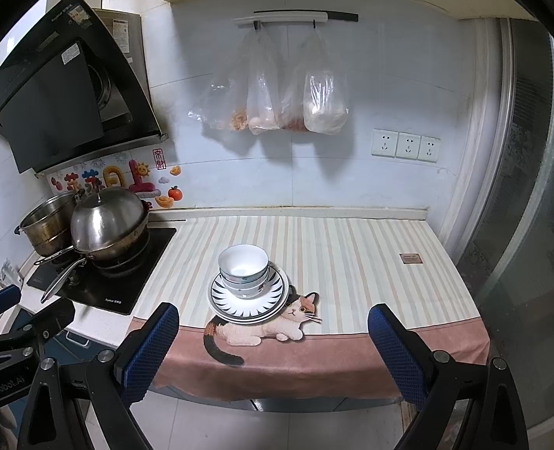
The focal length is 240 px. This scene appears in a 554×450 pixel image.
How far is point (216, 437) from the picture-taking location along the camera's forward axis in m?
0.762

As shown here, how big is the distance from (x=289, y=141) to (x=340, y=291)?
1.531 ft

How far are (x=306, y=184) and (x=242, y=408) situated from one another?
1.014 m

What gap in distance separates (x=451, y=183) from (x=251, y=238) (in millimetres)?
759

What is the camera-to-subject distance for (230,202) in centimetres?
85.5

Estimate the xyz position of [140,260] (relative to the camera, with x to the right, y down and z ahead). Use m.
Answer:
(-0.445, 0.110, 0.683)

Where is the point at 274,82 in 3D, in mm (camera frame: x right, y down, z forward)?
(-4, -374, 543)

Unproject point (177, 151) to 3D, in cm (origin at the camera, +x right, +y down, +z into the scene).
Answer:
(-33.8, -25.3, 73.7)

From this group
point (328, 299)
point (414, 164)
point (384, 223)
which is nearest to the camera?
point (328, 299)

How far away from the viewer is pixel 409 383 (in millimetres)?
65

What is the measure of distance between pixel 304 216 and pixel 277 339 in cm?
48.6

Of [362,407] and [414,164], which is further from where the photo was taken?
[362,407]

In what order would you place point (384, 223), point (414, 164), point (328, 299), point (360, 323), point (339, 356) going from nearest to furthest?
point (339, 356) < point (360, 323) < point (328, 299) < point (414, 164) < point (384, 223)

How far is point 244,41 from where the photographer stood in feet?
1.636

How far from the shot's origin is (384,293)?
0.571 m

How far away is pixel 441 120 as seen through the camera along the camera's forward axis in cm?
60.4

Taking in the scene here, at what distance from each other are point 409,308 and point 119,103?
1004 millimetres

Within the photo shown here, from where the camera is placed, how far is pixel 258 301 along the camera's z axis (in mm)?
540

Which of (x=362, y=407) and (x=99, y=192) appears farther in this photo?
(x=362, y=407)

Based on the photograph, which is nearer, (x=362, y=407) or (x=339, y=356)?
(x=339, y=356)

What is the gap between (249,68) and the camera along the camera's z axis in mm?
521

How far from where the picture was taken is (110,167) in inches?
30.15

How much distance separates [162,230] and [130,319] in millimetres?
394
